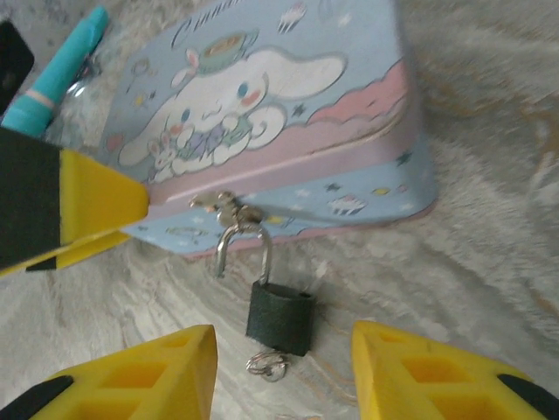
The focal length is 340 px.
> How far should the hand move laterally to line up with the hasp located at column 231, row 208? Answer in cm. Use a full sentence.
To be in line with the hasp located at column 231, row 208, the fingertips should slide 2.3 cm to the left.
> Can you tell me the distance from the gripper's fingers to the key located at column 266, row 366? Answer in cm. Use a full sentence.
The gap from the gripper tips to the key located at column 266, row 366 is around 9.1 cm.
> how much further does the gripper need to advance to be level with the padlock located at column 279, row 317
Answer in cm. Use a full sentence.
Moving straight along its axis, the tool tip reaches the level of the padlock located at column 279, row 317 after 5.2 cm.
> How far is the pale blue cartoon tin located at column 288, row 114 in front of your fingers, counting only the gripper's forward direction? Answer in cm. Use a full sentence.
Counting only the direction the gripper points, the pale blue cartoon tin located at column 288, row 114 is ahead of the jaw tips by 6.2 cm.
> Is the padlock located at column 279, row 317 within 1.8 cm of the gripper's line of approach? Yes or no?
No
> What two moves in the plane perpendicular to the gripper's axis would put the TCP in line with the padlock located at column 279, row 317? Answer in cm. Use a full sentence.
The alignment correction needed for the padlock located at column 279, row 317 in the end effector's frame is 0.1 cm to the left and 4.0 cm down.
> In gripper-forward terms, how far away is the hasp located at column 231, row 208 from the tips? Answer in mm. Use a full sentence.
Moving straight along its axis, the tool tip reaches the level of the hasp located at column 231, row 208 after 67 mm.
